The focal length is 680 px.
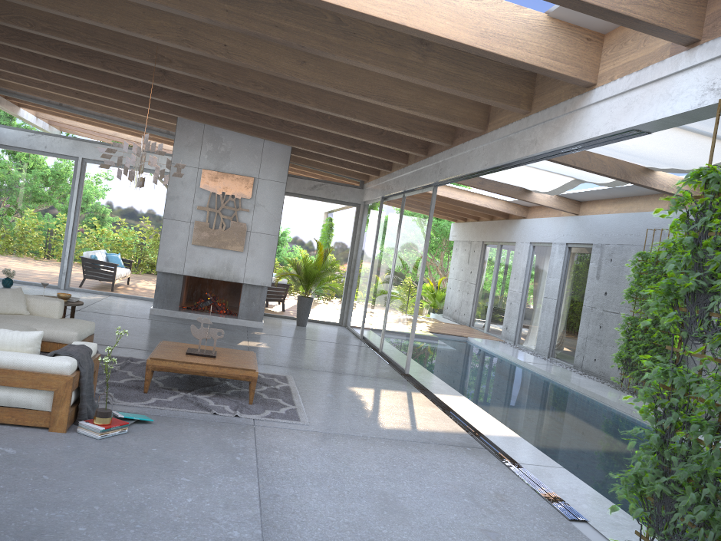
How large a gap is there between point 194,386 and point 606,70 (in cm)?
484

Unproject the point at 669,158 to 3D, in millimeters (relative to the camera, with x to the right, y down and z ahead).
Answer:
(3843, -1393, 8462)

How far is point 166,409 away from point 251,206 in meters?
6.72

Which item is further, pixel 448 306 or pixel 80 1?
pixel 448 306

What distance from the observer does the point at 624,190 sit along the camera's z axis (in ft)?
39.3

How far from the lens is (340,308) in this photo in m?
14.8

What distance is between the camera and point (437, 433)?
260 inches

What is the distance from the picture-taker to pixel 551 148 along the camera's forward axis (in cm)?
578

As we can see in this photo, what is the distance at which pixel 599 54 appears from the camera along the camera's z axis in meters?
5.10

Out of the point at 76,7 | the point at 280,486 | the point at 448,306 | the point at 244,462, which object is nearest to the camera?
the point at 280,486

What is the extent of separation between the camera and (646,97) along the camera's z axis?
14.6 ft

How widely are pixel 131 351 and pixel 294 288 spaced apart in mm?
5150

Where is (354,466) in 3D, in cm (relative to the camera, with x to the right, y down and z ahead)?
(-4, 150, 520)

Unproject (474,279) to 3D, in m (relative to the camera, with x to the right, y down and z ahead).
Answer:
(3.28, 0.27, 19.55)

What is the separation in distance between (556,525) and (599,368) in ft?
27.6

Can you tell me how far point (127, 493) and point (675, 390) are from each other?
3196mm

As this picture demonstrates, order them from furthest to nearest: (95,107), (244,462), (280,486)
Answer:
(95,107), (244,462), (280,486)

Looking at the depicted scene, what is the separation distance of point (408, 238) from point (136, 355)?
460 centimetres

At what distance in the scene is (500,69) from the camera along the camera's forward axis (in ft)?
20.3

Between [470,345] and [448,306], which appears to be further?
[448,306]

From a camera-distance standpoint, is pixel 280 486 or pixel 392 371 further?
pixel 392 371

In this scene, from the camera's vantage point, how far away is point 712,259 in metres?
3.33

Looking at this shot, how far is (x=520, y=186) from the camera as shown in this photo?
44.7ft
